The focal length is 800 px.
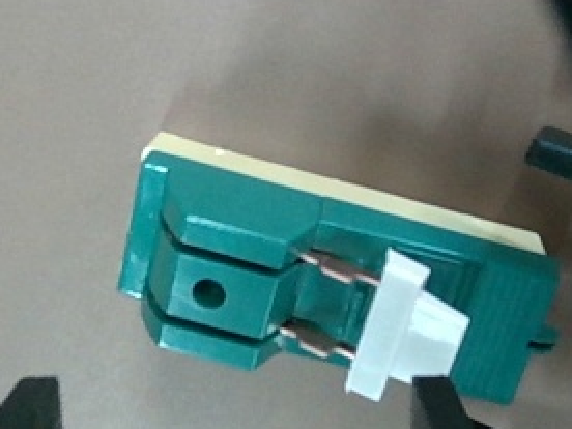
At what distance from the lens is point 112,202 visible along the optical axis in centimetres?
25.4

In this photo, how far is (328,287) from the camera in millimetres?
220

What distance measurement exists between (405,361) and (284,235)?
0.046 metres

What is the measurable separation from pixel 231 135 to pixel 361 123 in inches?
1.55

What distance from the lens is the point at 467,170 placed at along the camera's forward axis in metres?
0.236

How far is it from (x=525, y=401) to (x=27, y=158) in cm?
17.6

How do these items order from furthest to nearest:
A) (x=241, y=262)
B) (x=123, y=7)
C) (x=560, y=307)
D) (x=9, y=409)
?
(x=560, y=307), (x=123, y=7), (x=241, y=262), (x=9, y=409)

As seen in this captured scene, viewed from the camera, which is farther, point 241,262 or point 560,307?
point 560,307

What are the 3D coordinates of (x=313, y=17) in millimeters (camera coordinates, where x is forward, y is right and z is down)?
(224, 8, -56)

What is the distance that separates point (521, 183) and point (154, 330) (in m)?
0.113

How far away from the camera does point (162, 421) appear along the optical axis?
285mm

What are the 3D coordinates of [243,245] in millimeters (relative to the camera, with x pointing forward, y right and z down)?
(202, -11, 7)

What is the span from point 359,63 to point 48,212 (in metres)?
0.110

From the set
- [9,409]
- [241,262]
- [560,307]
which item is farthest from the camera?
[560,307]

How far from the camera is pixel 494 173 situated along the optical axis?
0.235 metres

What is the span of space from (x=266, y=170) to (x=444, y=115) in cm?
5.4

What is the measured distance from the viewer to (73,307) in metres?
0.271

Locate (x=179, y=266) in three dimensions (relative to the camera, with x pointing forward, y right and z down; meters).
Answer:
(0.206, -0.027, 0.013)

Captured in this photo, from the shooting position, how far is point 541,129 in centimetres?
22.0

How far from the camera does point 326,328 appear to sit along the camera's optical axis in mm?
226

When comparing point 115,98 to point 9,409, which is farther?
point 115,98

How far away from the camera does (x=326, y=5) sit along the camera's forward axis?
22.2 cm
